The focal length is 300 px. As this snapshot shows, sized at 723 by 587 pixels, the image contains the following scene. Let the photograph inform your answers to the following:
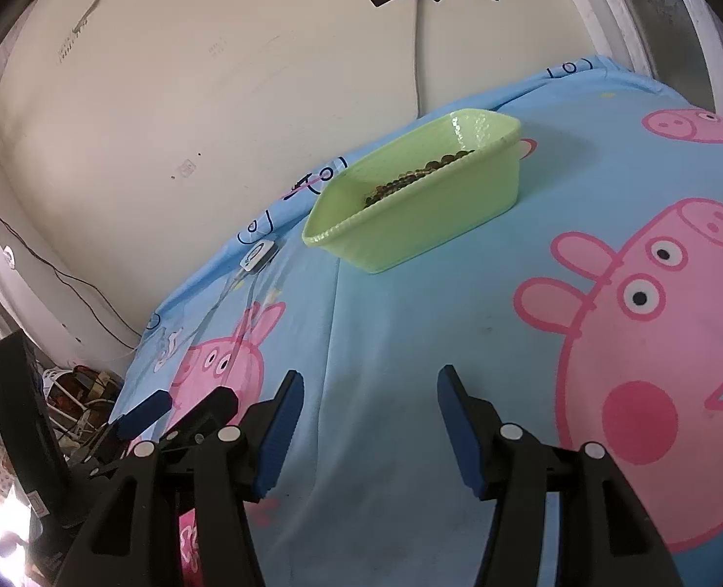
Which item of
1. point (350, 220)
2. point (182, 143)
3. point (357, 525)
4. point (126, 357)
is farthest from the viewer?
point (126, 357)

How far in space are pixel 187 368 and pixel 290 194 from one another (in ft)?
0.995

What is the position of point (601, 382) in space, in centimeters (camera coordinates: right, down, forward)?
(9.0, 3.3, 8.3)

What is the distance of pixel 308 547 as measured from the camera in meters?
0.100

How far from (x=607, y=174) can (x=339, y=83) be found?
1.254 feet

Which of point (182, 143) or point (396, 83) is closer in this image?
point (396, 83)

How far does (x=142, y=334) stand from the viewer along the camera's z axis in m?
0.670

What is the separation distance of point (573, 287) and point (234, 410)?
188mm

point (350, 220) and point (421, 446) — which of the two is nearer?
point (421, 446)

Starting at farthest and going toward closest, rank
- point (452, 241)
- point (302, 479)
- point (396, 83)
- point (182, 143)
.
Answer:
point (182, 143) → point (396, 83) → point (452, 241) → point (302, 479)

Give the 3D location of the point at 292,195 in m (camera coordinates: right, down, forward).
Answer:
(-0.110, -0.156, 0.452)

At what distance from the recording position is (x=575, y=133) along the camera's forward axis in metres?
0.202

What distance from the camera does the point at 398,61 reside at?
345mm

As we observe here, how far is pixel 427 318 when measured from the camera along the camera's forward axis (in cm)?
16.4

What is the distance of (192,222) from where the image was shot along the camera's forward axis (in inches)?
20.46

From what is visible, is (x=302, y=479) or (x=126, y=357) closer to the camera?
(x=302, y=479)

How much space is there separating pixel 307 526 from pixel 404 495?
0.174 ft

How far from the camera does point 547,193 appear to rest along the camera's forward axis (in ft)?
0.567

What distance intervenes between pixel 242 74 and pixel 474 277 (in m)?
0.461

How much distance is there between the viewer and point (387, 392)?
144 millimetres

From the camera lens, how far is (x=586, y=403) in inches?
3.25

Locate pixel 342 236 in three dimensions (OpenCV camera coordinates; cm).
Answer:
(-1.2, -3.6, 18.9)

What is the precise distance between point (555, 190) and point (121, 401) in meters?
0.796
